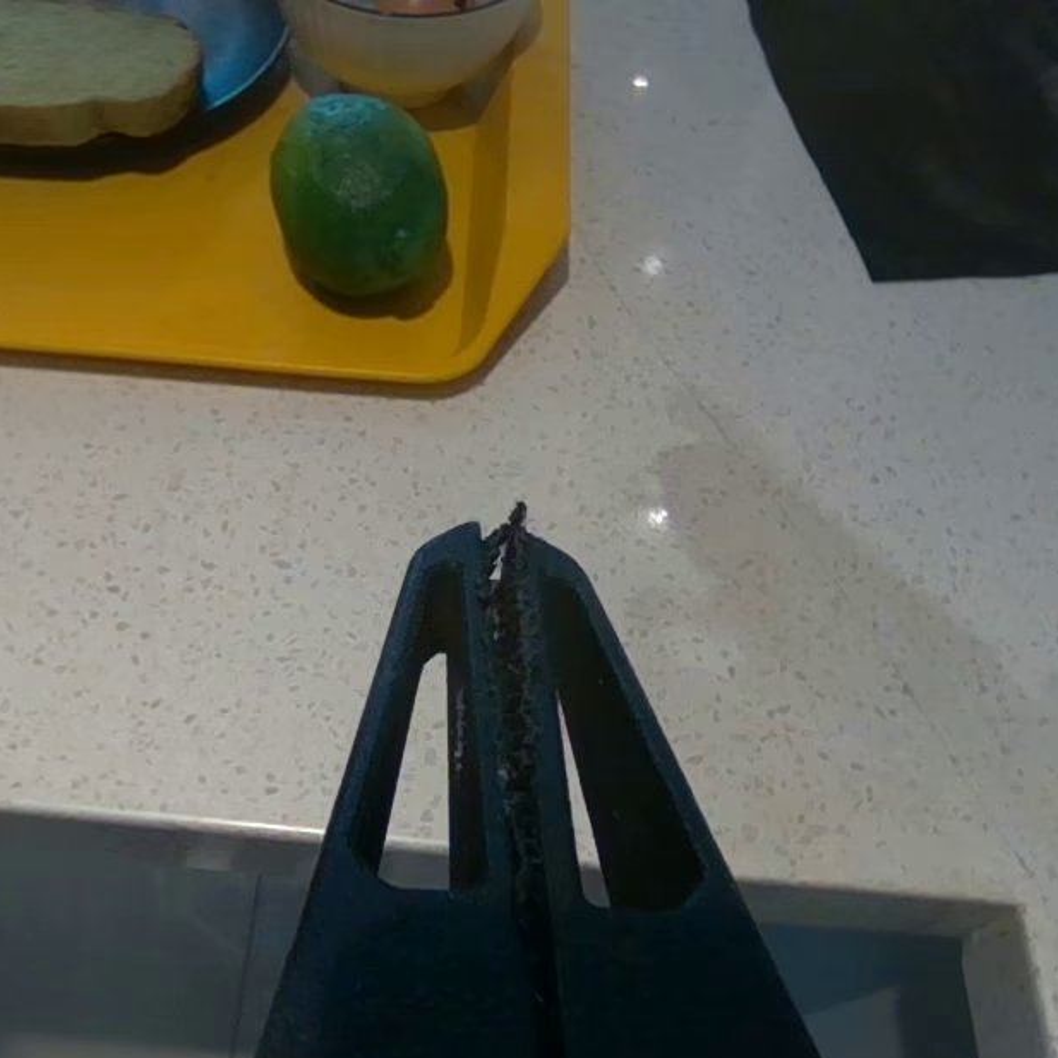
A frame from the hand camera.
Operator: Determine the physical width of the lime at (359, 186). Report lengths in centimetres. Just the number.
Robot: 5.9
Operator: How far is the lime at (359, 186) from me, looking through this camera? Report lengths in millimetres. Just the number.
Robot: 370
